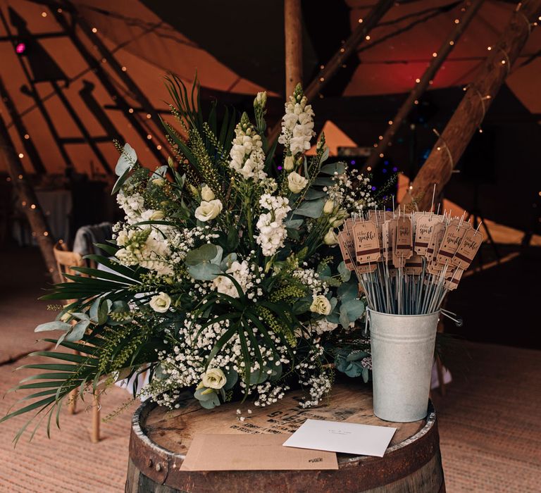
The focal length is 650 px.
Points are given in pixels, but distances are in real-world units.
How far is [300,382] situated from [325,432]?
230mm

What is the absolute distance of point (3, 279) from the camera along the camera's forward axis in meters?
7.21

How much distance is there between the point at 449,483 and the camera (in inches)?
106

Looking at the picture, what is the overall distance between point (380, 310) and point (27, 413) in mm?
2672

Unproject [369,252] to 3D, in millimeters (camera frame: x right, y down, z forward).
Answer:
(210, 13, 1388)

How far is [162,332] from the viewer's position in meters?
1.54

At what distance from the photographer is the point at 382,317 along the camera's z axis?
1.40 metres

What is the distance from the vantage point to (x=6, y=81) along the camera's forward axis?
998 centimetres

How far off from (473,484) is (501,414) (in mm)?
856

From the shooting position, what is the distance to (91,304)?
1507mm

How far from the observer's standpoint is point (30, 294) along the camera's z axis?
6414 mm

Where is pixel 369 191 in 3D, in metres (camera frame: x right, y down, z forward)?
(0.26, -0.14, 1.71)

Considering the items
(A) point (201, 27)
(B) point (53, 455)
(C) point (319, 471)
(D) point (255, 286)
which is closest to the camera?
(C) point (319, 471)

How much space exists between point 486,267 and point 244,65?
3840mm

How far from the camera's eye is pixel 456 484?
2670 millimetres

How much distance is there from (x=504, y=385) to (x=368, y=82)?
5.23m

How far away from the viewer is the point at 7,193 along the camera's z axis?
9883 millimetres

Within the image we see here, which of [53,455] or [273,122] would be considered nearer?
[53,455]

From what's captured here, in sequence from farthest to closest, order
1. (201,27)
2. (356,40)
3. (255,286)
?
1. (201,27)
2. (356,40)
3. (255,286)

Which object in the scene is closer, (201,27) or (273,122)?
(201,27)

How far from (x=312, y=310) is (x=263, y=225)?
229 mm

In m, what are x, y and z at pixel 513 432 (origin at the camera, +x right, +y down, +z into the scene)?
(1.18, 0.91, 3.19)

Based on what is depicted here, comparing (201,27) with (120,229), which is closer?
(120,229)
